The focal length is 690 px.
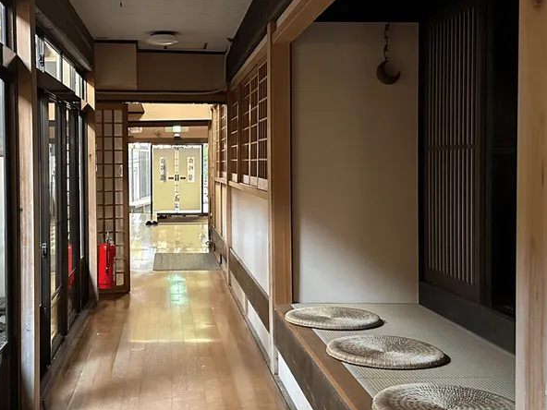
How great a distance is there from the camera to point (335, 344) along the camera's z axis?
3.19m

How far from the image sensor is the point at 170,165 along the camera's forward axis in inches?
799

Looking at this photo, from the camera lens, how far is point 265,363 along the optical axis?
4870 millimetres

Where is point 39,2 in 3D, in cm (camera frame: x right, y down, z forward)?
(-131, -114, 371)

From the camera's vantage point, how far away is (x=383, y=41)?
428 cm

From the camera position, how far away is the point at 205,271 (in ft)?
29.9

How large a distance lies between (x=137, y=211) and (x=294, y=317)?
17.8 meters

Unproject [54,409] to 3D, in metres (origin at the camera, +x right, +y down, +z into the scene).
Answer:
(-1.26, 1.18, 3.87)

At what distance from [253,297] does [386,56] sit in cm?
221

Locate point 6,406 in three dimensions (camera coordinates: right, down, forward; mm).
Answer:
(-1373, 1037, 3427)

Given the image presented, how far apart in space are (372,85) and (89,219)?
3.54m

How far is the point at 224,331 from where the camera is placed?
5.83 meters

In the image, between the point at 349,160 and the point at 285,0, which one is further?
the point at 349,160

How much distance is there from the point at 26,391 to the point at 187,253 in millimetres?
7552

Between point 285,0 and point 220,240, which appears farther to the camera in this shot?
point 220,240

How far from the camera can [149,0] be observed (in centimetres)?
486

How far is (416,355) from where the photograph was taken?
118 inches

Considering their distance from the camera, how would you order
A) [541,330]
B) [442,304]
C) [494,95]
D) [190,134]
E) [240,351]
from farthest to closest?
[190,134] → [240,351] → [442,304] → [494,95] → [541,330]

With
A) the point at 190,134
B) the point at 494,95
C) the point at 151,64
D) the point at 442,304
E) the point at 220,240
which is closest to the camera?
the point at 494,95

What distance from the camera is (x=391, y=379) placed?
277 centimetres

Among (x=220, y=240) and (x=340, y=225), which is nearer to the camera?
(x=340, y=225)

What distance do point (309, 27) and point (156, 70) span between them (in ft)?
10.2

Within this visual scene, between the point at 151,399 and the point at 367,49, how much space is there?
2491 mm
